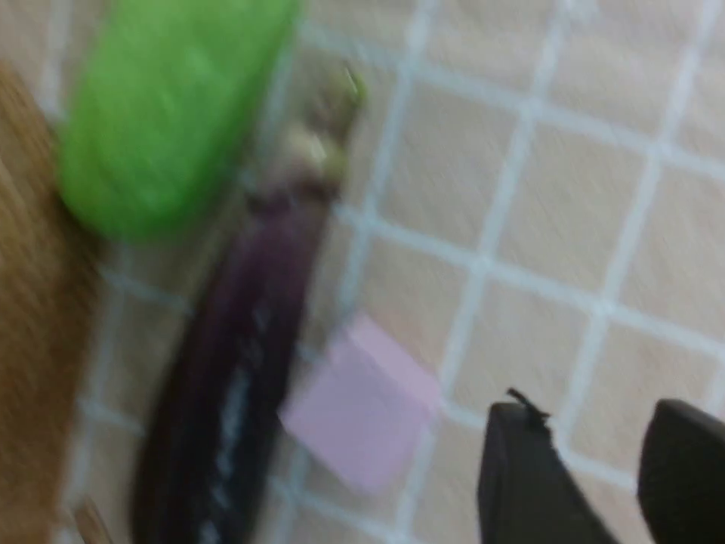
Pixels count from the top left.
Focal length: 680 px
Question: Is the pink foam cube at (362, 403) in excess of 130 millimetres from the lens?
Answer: Yes

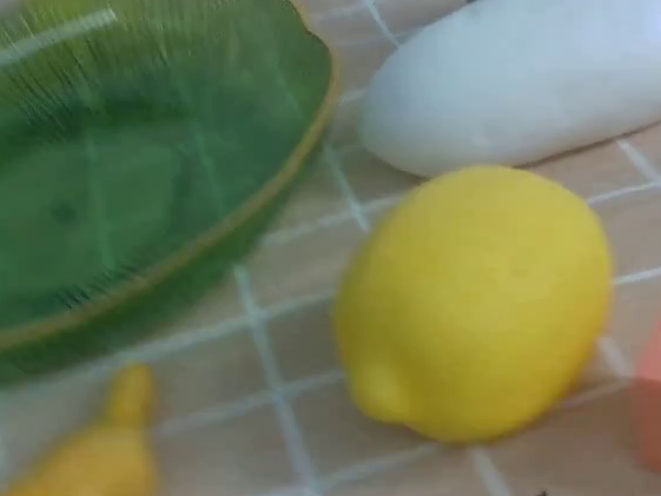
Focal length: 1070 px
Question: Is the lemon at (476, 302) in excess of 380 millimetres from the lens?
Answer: No

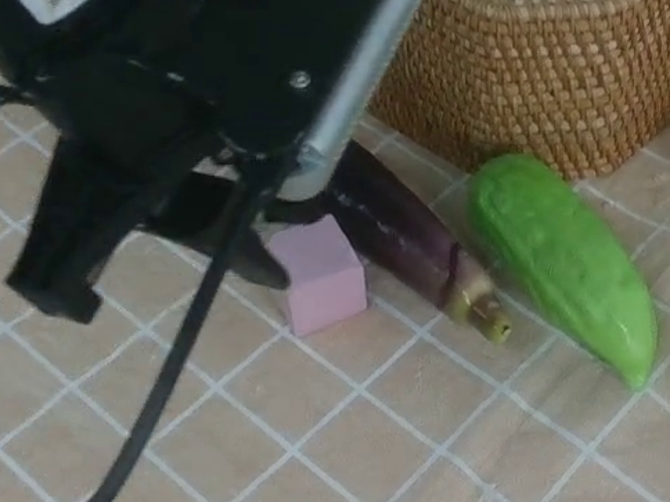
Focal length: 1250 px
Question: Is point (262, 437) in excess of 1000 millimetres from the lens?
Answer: No

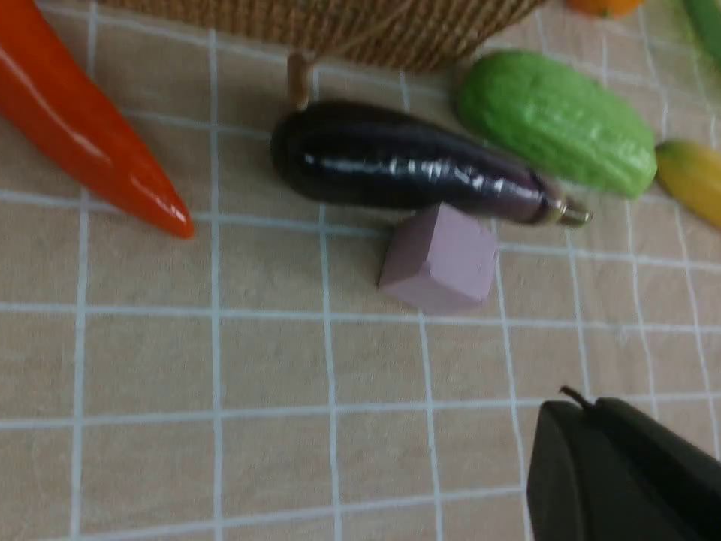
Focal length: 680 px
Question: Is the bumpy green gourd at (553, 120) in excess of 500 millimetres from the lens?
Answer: No

